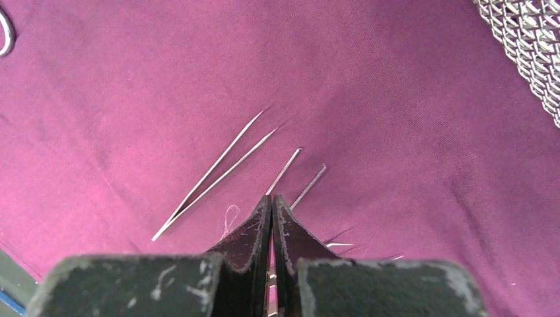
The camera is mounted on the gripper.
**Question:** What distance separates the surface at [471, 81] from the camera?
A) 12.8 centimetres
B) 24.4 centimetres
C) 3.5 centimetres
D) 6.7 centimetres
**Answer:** A) 12.8 centimetres

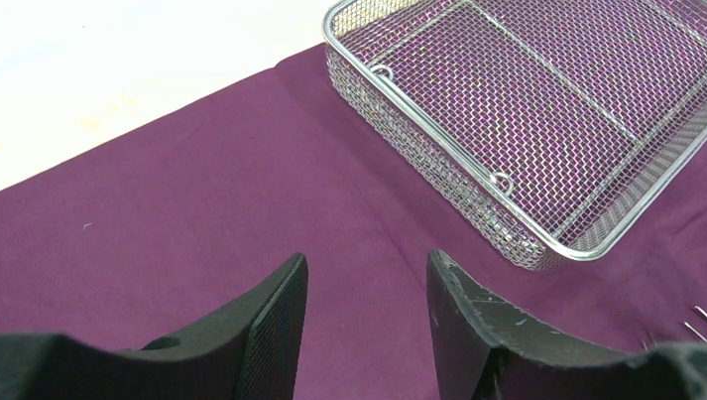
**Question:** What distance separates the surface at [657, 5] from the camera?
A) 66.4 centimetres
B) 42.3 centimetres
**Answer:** B) 42.3 centimetres

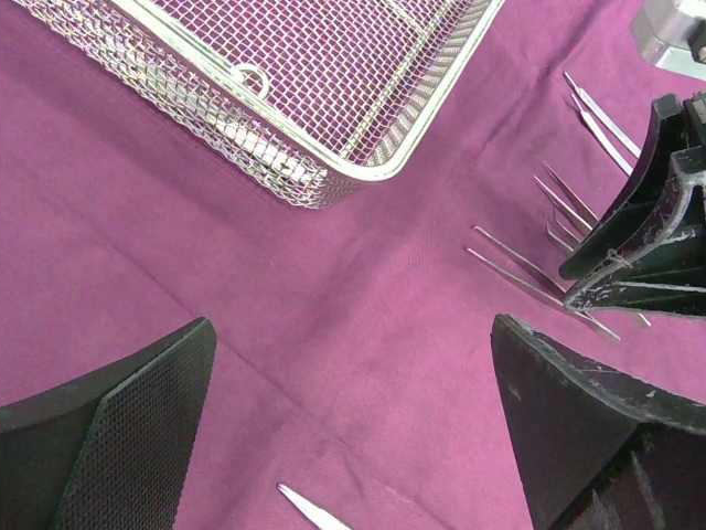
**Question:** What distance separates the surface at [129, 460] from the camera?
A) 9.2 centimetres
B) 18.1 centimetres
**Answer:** A) 9.2 centimetres

